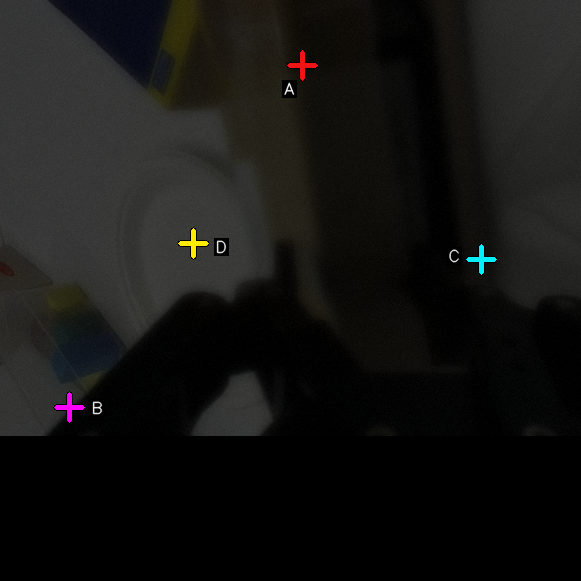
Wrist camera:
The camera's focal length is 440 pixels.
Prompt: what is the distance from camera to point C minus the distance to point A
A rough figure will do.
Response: 87 millimetres

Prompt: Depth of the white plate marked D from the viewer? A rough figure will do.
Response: 369 millimetres

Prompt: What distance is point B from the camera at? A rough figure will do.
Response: 422 millimetres

